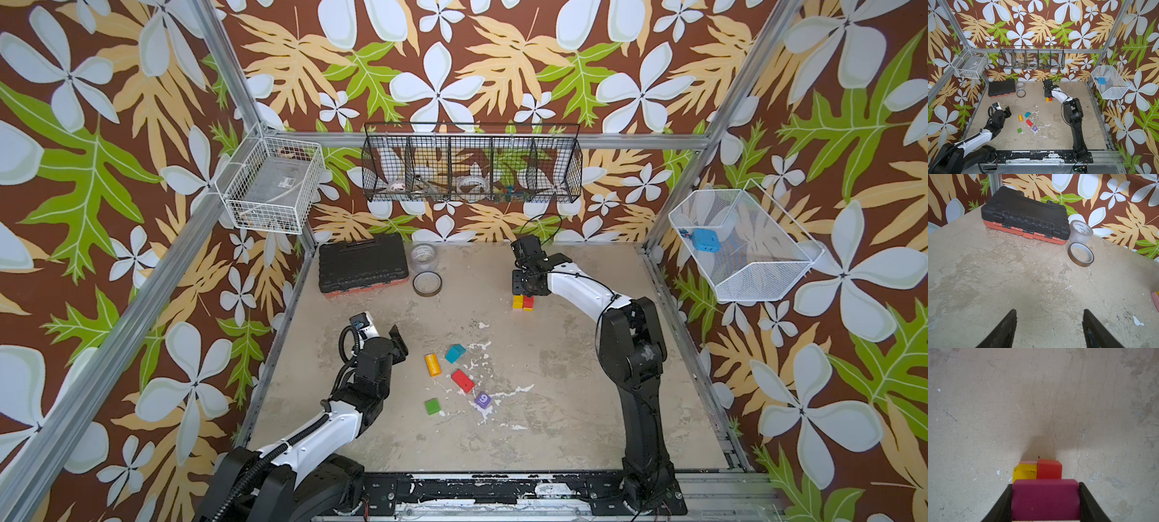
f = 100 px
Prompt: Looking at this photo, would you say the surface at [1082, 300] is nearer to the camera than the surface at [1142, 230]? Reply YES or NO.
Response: YES.

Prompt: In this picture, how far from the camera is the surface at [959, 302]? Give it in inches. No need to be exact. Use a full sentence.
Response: The surface at [959, 302] has a depth from the camera of 7 inches.

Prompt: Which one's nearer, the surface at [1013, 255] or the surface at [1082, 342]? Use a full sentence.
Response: When the surface at [1013, 255] and the surface at [1082, 342] are compared by distance to the camera, the closer is the surface at [1082, 342].

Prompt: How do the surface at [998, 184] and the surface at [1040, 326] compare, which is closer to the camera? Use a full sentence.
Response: Comparing the surface at [998, 184] and the surface at [1040, 326], the smaller distance from the camera belongs to the surface at [1040, 326].

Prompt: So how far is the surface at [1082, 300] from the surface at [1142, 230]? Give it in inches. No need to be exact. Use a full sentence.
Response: The real-world distance between the surface at [1082, 300] and the surface at [1142, 230] is approximately 18 inches.

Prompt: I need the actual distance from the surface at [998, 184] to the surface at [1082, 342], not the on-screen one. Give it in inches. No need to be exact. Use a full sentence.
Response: The real-world distance between the surface at [998, 184] and the surface at [1082, 342] is approximately 24 inches.

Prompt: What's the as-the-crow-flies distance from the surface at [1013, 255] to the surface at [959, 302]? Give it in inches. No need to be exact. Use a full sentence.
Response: Going straight from the surface at [1013, 255] to the surface at [959, 302] covers 5 inches.

